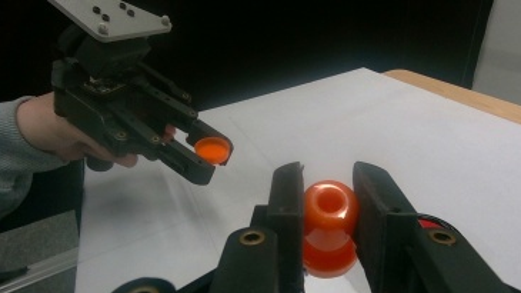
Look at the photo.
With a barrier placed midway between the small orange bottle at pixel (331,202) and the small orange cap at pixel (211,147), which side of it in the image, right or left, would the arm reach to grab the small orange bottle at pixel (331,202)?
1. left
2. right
2.

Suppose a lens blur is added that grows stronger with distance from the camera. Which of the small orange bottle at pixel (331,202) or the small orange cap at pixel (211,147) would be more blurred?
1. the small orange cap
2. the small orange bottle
1.

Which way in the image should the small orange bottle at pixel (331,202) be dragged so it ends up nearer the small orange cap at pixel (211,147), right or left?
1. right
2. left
2.

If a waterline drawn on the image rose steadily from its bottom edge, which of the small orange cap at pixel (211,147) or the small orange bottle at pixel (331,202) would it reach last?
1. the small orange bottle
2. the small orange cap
2.

